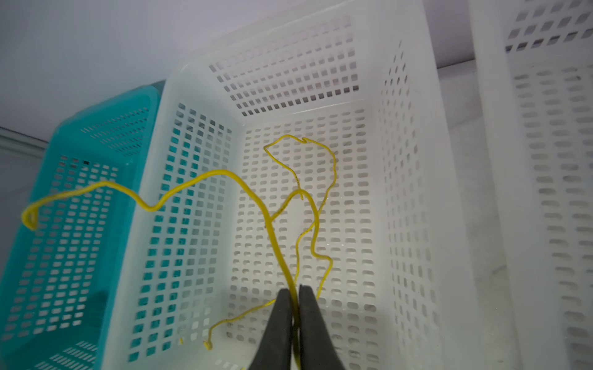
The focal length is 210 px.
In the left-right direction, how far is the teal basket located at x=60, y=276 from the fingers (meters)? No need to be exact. My estimate is 0.36 metres to the left.
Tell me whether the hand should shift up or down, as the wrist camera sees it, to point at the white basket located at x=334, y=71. Shift up.
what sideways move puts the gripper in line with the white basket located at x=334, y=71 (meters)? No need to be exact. 0.05 metres to the right.
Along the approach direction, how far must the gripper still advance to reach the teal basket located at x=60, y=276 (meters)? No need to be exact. It's 0.17 metres.
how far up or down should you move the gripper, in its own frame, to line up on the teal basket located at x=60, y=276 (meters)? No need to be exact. Go 0.19 metres down.
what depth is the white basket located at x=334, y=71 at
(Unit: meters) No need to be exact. Estimated at 0.23 metres.
